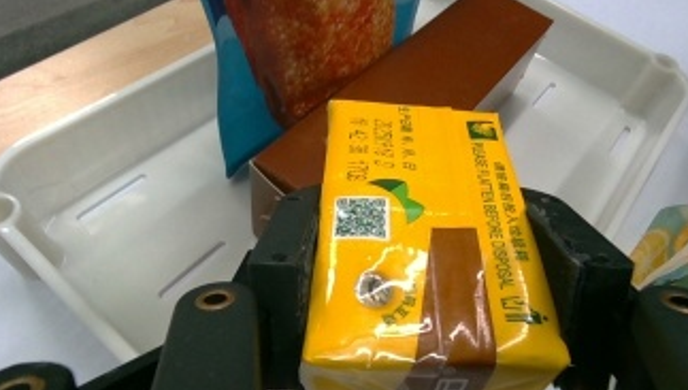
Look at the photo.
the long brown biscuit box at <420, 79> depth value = 8.2 inches
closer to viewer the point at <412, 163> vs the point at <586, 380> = the point at <586, 380>
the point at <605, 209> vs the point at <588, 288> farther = the point at <605, 209>
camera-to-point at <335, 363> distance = 2.5 inches
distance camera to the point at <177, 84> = 9.0 inches
